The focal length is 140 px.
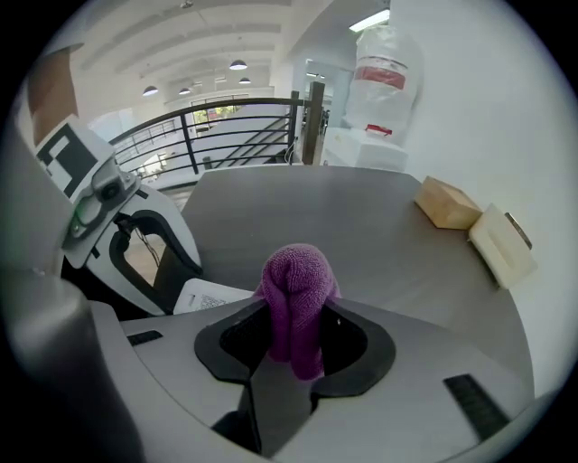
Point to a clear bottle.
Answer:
(383, 76)

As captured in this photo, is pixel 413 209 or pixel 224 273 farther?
pixel 413 209

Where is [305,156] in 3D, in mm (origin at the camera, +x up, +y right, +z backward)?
(1061, 160, -1872)

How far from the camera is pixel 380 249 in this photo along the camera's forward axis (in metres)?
0.192

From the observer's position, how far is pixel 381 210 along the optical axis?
0.265 m

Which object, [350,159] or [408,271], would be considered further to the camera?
[350,159]

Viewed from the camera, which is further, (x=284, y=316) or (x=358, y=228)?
(x=358, y=228)

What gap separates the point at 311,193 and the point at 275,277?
22.6cm

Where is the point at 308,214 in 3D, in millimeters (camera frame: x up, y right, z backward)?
(24, 24, -234)

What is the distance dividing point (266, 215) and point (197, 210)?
0.137 metres

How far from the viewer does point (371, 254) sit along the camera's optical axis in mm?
185

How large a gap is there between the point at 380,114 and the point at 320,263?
60.0 centimetres

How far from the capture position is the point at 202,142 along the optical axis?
1.921m

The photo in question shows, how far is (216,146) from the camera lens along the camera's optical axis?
206.2cm

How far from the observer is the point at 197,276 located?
14.2 cm

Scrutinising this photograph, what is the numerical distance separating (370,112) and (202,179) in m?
0.607

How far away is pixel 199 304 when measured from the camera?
0.103 m

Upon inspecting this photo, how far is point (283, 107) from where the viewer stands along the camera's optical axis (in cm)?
201.9
